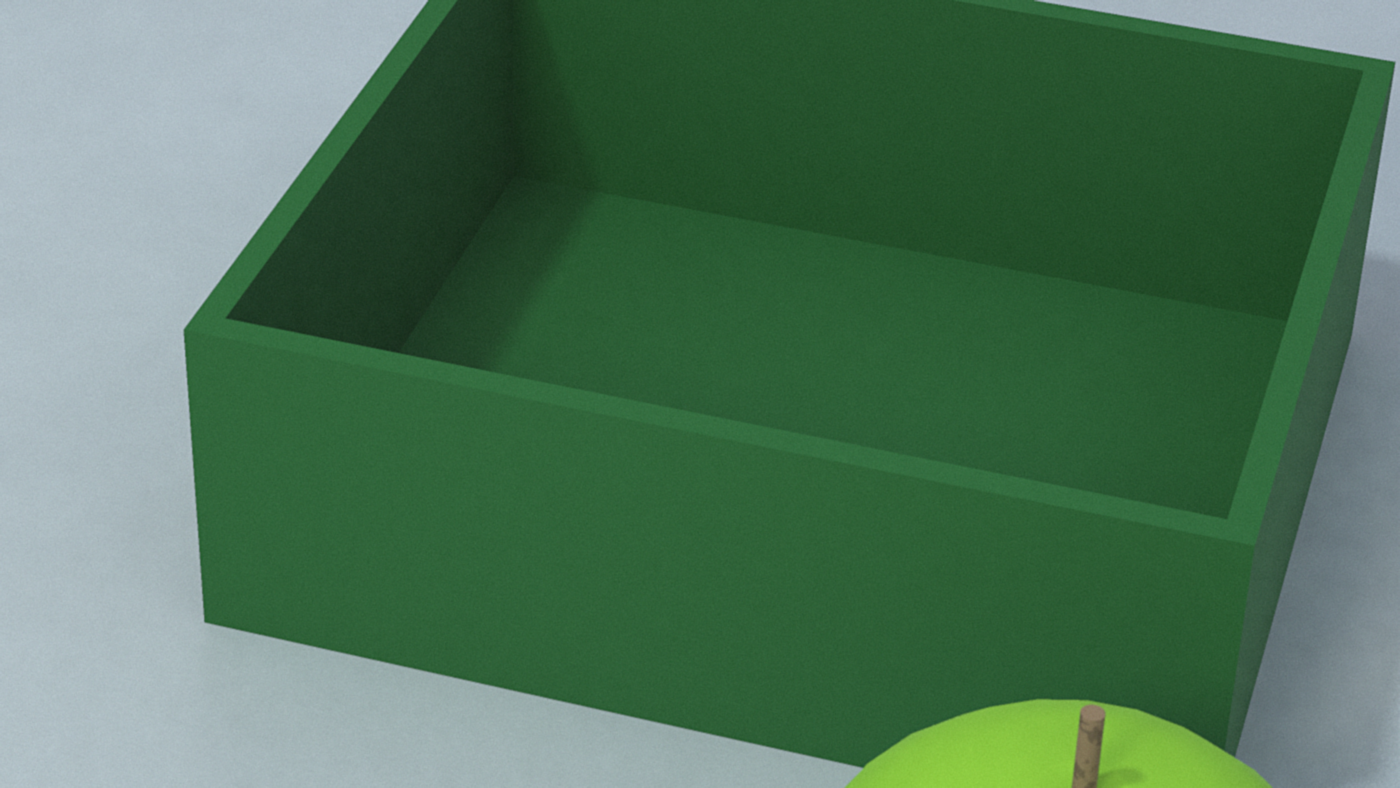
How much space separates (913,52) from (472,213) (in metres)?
0.070

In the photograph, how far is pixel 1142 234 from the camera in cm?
52.5

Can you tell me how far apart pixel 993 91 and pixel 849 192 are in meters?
0.030

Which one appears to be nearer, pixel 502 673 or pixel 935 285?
pixel 502 673

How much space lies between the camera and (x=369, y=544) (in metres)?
0.453

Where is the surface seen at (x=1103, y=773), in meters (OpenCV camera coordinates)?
(0.041, 0.038, 0.364)

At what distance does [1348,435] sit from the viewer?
0.509 metres

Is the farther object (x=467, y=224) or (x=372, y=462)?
(x=467, y=224)

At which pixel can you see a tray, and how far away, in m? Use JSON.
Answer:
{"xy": [810, 290], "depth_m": 0.530}

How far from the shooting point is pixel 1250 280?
1.720 feet

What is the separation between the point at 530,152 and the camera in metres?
0.549

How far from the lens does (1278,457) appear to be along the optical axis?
427mm

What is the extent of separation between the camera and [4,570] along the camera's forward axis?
477 millimetres

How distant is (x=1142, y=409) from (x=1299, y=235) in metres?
0.036

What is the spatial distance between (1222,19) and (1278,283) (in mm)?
93

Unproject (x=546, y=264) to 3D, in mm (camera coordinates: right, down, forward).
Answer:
(-23, -19, 533)

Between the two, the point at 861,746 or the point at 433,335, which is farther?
the point at 433,335

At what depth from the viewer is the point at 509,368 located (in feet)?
1.679
